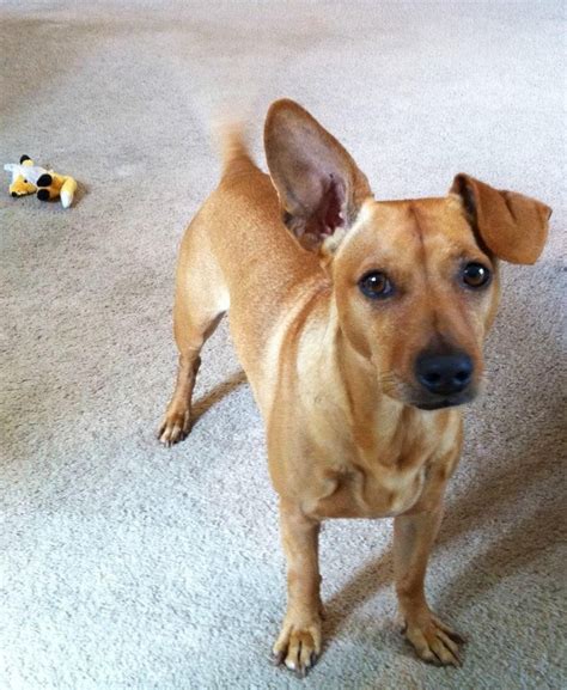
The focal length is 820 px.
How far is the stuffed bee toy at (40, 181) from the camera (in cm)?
108.1
